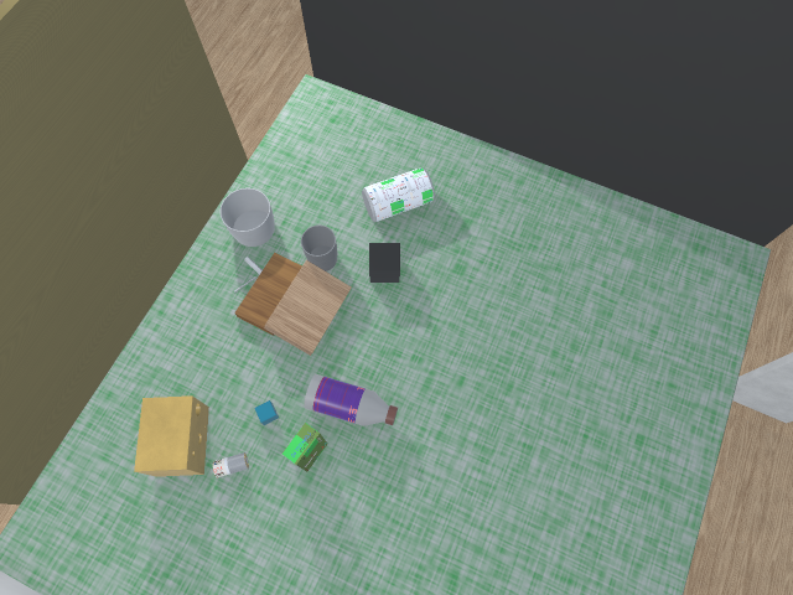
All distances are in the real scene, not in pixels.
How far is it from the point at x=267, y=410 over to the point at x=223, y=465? 10.4 centimetres
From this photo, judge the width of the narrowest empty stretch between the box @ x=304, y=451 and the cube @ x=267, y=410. 6.4 centimetres
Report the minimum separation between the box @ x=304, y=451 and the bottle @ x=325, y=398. 3.1 centimetres
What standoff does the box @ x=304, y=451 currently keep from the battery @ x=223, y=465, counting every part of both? 7.1 centimetres
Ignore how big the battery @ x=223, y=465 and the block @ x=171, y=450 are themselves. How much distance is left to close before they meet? 1.8 centimetres
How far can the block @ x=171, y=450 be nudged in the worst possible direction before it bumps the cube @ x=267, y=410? 8.1 centimetres
